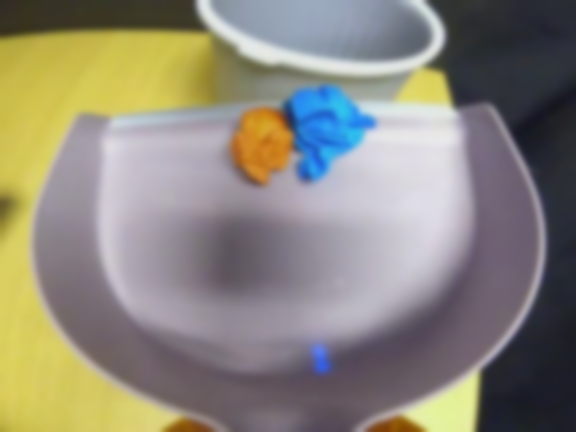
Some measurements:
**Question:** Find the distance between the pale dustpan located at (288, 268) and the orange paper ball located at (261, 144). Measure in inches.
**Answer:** They're about 2.6 in apart.

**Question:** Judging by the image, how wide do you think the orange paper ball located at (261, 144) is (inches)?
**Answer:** Looks like 1.2 in.

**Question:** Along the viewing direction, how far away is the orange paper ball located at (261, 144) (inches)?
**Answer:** The camera is 6.9 in from the orange paper ball located at (261, 144).

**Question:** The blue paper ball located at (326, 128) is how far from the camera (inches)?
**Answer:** Approximately 6.8 in.

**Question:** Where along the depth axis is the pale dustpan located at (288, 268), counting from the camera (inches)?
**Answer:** The camera is 6.9 in from the pale dustpan located at (288, 268).

